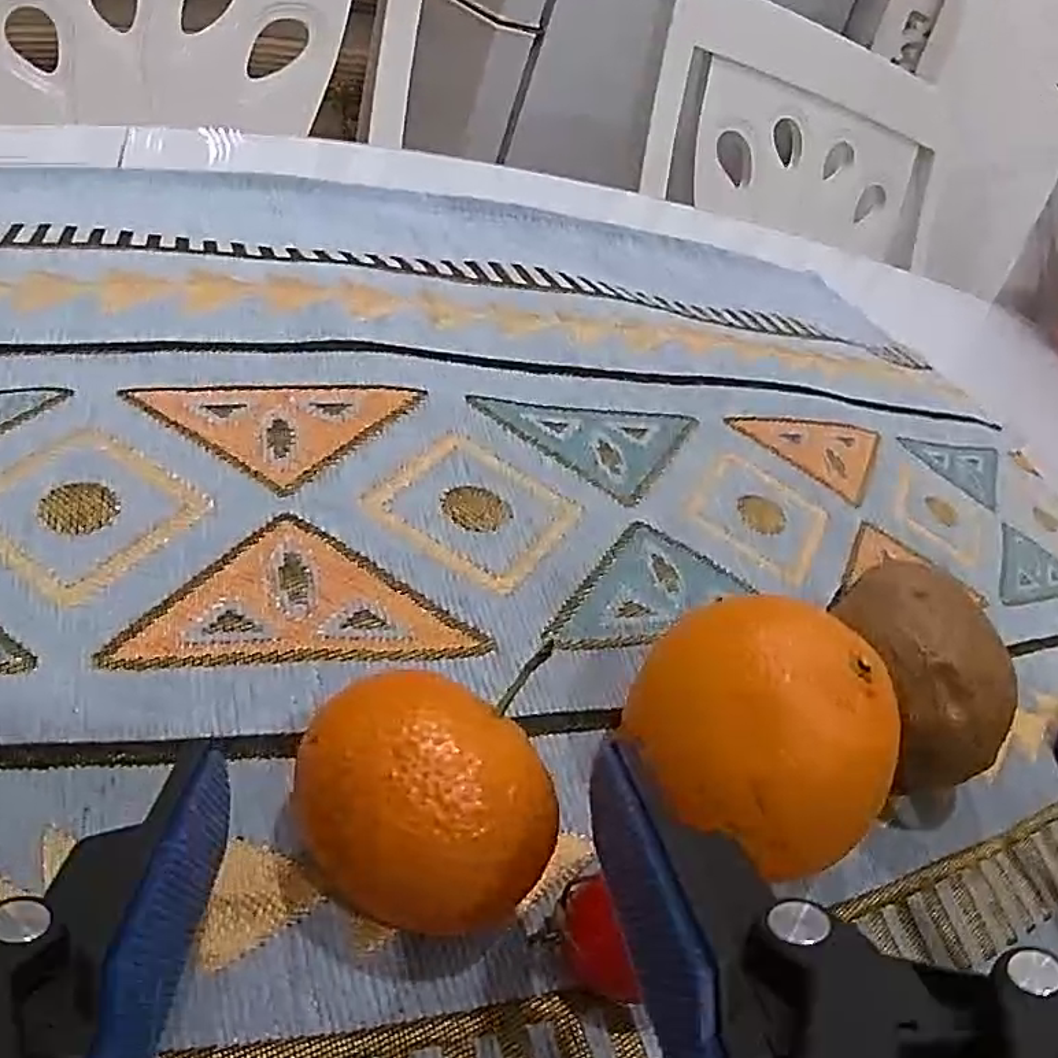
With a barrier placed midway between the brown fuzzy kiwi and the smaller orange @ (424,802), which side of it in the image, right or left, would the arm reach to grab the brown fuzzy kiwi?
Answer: Right.
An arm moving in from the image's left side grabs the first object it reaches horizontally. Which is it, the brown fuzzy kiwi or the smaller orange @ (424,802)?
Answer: The smaller orange.
